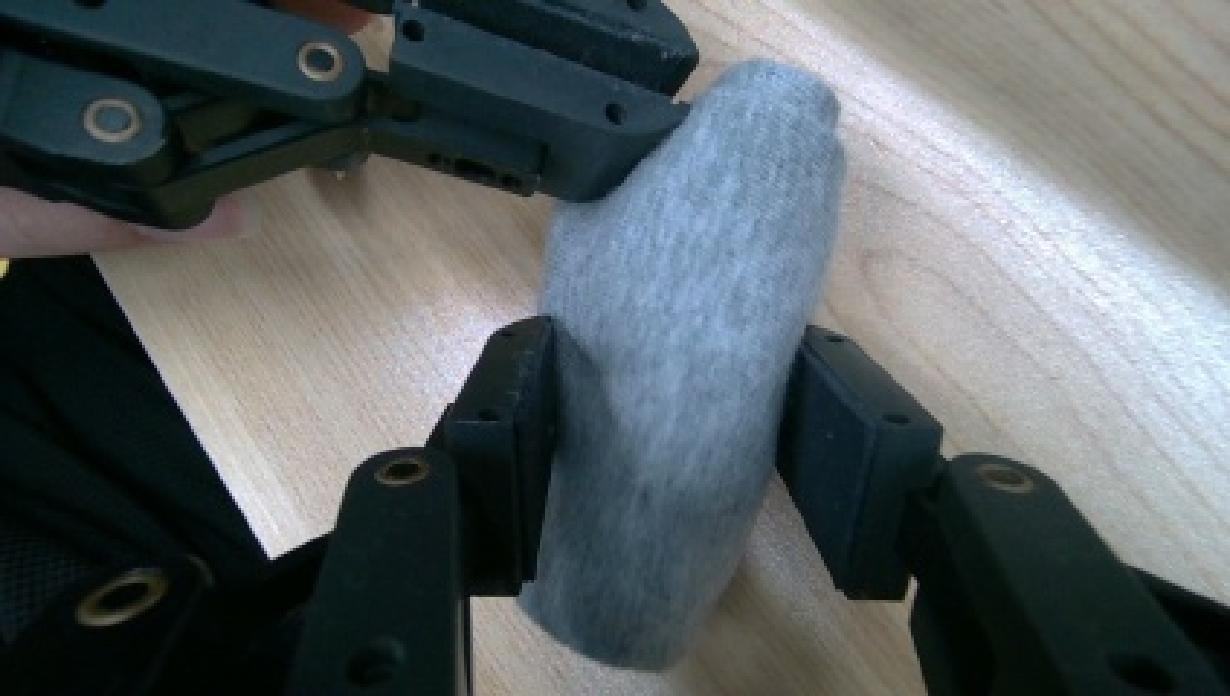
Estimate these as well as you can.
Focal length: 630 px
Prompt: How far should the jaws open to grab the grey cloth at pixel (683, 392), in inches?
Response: Looks like 1.2in.

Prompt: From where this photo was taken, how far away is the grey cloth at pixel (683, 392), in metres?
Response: 0.075m.

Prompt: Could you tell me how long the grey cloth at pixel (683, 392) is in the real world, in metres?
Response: Approximately 0.078m.

